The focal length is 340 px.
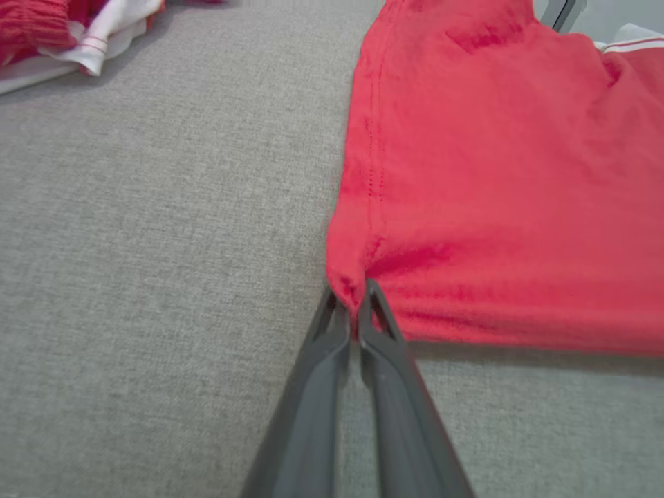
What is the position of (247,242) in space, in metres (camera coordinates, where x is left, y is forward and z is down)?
(0.031, 0.130, -0.003)

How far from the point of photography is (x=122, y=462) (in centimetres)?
9.3

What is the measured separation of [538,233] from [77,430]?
173mm

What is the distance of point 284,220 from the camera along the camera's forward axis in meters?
0.136

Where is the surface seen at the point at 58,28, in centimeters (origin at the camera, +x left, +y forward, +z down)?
(12.0, 14.8, -9.7)

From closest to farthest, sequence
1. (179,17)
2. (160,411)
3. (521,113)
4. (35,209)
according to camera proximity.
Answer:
(160,411) → (35,209) → (521,113) → (179,17)

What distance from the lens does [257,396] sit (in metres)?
0.104

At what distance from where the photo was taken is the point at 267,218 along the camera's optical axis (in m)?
0.136

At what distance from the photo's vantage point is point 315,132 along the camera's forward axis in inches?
6.52

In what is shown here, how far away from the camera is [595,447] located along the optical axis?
10.2 cm

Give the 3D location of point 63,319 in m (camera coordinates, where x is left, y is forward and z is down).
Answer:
(0.083, 0.110, 0.022)

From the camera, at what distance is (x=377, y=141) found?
16.1 cm

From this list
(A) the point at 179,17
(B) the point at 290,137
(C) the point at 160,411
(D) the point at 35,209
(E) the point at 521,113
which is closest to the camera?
(C) the point at 160,411

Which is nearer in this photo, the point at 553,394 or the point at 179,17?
the point at 553,394

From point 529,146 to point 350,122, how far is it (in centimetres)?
9.7

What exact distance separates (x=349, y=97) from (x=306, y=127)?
0.123 feet

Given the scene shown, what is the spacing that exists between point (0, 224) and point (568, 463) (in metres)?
0.207

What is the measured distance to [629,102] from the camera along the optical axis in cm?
20.2

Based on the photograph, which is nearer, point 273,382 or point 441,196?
point 273,382

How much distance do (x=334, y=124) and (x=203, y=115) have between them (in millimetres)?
63

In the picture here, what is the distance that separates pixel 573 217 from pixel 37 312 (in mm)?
210

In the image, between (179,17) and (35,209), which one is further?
(179,17)

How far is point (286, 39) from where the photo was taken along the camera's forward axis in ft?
0.732
